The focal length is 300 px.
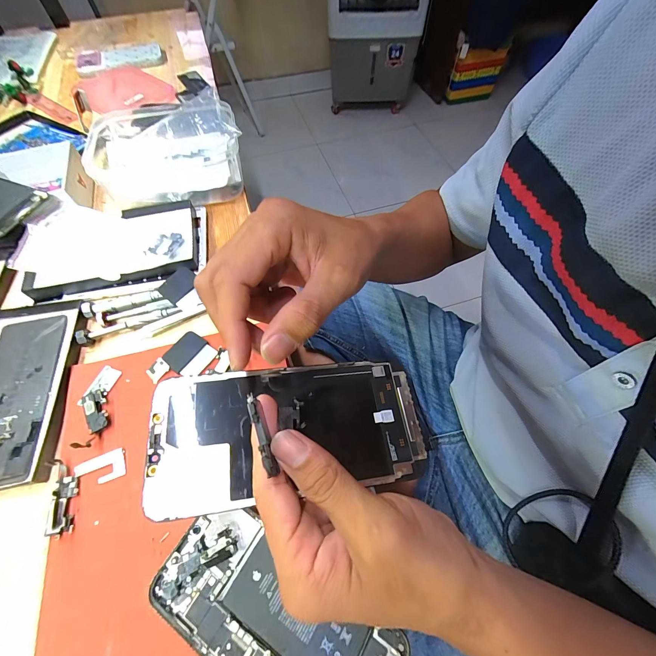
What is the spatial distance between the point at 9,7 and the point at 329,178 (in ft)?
3.762

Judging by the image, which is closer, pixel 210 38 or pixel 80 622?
pixel 80 622

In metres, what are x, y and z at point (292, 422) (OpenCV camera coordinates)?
(-0.020, 0.053, 0.167)

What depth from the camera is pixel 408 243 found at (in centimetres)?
27.0

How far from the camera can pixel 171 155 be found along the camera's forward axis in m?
0.384

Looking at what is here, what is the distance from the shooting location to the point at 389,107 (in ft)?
5.333

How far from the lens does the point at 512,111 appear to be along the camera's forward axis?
25.2 centimetres

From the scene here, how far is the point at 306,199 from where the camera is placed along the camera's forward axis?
1.613m

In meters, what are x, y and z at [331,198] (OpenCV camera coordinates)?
(0.019, -0.685, 1.613)

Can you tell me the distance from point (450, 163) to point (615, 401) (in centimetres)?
183.0

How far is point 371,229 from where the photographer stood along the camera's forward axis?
21.8 cm

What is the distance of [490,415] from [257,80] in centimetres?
183.3

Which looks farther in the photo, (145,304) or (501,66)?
(501,66)

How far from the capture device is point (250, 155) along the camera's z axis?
4.892 ft

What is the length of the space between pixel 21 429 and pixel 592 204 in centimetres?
47.0

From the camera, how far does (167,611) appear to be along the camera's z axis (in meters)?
0.193

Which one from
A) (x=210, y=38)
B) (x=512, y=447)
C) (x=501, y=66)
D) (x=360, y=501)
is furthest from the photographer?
(x=501, y=66)

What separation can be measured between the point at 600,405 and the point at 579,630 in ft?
0.448

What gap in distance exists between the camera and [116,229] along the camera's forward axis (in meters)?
0.370

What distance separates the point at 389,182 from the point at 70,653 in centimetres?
185.4

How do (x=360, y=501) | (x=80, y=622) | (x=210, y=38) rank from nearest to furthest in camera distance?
(x=360, y=501) → (x=80, y=622) → (x=210, y=38)

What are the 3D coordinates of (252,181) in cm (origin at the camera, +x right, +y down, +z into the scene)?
(-39.4, -75.8, 158.0)

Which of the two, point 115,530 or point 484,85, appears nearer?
point 115,530
